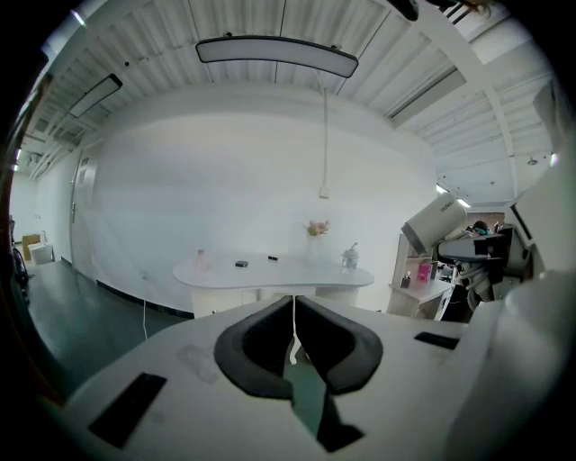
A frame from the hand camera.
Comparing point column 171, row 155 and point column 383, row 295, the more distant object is point column 383, row 295.
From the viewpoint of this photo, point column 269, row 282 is 589 millimeters away.
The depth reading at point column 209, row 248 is 1038 millimeters.
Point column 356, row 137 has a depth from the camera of 1170 millimeters.
